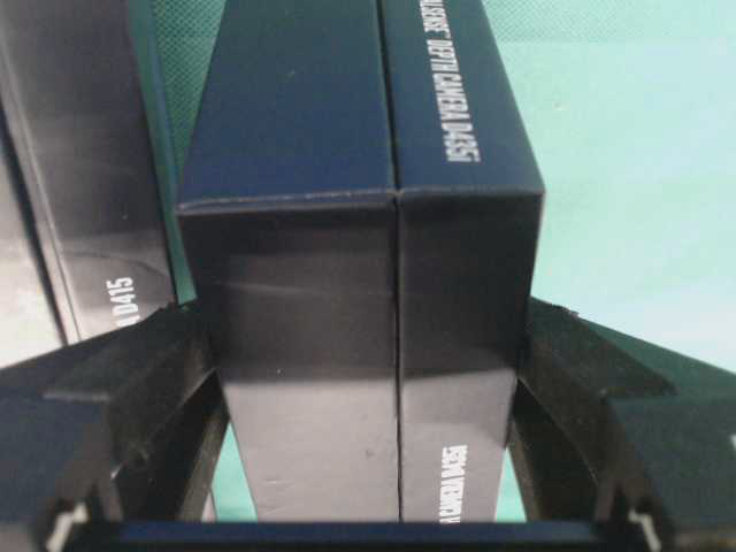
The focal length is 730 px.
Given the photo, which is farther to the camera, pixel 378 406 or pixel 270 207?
pixel 378 406

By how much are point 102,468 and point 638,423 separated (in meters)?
0.068

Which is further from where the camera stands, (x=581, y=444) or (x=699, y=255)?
(x=699, y=255)

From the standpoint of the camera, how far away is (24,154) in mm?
126

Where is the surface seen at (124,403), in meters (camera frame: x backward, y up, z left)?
(-0.101, -0.018, 0.032)

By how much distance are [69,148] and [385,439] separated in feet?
0.254

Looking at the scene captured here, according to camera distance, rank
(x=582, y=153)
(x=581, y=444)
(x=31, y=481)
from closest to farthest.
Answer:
(x=31, y=481) < (x=581, y=444) < (x=582, y=153)

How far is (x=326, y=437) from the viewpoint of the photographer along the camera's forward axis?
5.36 inches

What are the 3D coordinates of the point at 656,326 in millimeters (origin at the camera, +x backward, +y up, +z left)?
(-308, -23, -126)

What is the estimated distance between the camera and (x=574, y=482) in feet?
0.408

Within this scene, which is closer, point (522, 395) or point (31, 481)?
point (31, 481)

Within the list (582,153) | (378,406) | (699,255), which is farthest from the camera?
(699,255)

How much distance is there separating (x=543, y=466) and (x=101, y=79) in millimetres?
101

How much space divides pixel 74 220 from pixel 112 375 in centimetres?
4.2

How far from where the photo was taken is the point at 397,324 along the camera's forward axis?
0.118m

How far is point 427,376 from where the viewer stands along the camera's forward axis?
12.7 centimetres

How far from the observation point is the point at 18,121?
0.405ft

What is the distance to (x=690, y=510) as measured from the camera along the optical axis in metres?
0.079

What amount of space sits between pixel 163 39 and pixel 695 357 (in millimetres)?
260

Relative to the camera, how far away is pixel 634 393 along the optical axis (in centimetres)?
9.4

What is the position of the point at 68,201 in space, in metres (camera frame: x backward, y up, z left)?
(-0.132, 0.012, 0.052)

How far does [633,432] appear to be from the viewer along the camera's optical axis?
0.289 feet
